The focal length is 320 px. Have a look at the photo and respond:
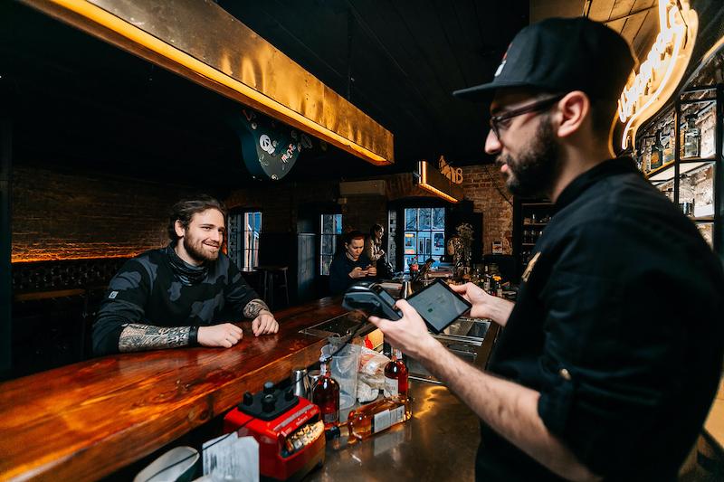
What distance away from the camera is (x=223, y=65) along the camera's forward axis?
121 cm

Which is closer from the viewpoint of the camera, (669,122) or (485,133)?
(669,122)

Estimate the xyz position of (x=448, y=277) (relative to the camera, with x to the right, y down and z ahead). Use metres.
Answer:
(1.16, 0.48, 4.26)

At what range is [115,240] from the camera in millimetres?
7586

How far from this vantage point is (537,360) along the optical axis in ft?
2.17

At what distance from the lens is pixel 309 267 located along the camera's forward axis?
8.50 m

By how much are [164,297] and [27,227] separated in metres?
6.83

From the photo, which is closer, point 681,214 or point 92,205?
point 681,214

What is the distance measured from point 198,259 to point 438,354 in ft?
6.36

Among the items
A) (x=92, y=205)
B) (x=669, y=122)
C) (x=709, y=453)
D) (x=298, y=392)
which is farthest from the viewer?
(x=92, y=205)

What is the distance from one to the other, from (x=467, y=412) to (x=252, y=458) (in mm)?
921

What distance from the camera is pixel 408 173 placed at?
7.38 metres

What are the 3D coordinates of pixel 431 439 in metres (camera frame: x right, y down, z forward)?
(0.26, 0.73, 1.17)

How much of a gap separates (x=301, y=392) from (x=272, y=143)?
1.84 m

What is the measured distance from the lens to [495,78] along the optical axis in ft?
2.44

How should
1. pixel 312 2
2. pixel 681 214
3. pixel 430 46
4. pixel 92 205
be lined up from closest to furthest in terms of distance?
pixel 681 214, pixel 312 2, pixel 430 46, pixel 92 205

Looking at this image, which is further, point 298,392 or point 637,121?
point 637,121

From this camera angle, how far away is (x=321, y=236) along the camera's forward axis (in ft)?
28.9

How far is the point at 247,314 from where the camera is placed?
2240 mm

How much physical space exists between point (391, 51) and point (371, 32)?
0.32 metres

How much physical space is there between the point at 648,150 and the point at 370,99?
3079 millimetres

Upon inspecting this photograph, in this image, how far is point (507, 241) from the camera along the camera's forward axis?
6.17m

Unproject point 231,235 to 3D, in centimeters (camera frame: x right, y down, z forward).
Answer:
(-406, -17, 987)
